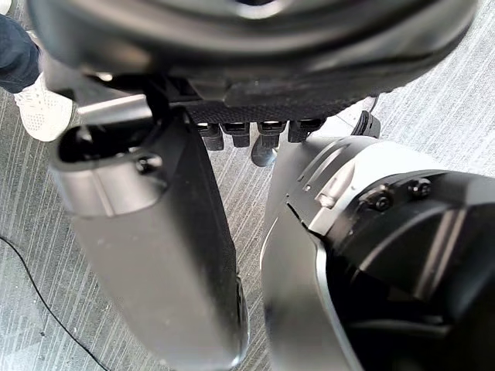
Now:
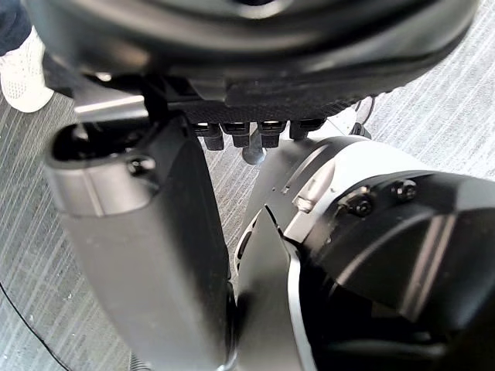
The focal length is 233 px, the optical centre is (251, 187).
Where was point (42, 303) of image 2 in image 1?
[83, 316]
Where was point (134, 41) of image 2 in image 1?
on the gripper
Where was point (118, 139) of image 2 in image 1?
on the gripper
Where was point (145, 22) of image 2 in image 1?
on the gripper
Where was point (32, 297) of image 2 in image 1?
[74, 312]
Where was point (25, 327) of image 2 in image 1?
[71, 340]
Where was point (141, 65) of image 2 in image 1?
on the gripper
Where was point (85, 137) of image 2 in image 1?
on the gripper
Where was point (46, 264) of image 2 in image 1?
[83, 281]
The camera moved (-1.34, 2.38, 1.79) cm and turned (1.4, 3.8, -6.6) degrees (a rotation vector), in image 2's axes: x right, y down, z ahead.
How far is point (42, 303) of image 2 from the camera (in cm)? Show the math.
Match in image 1: (83, 316)
Lens distortion: small
Corrected for the turn = (83, 316) rotated by (-1.4, -3.8, 6.6) degrees = (40, 308)
Shift in y = 308 - 303 = 5 px, too small to triangulate
Depth ≈ 73.4 cm
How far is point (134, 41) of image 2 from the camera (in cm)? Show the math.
Match in image 1: it moves with the camera, so can't triangulate
Depth ≈ 4.2 cm
